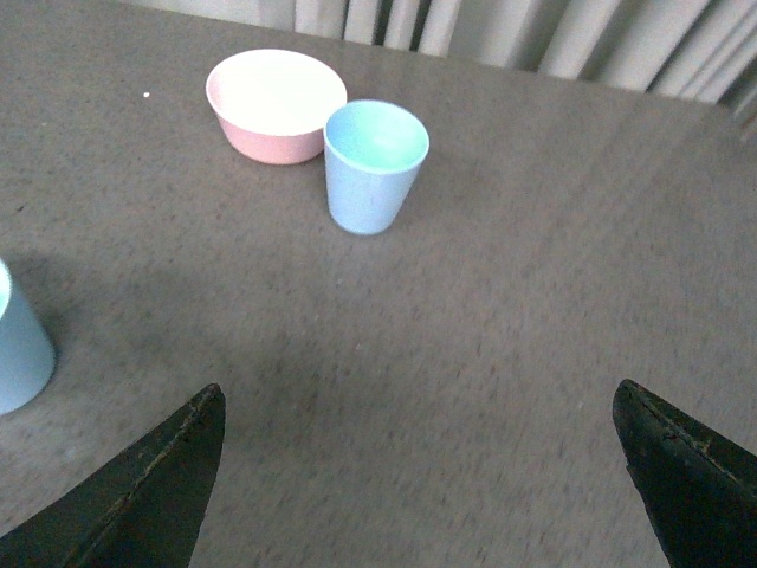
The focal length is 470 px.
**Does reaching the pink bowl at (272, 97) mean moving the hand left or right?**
left

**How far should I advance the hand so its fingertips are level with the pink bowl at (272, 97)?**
41.3 centimeters

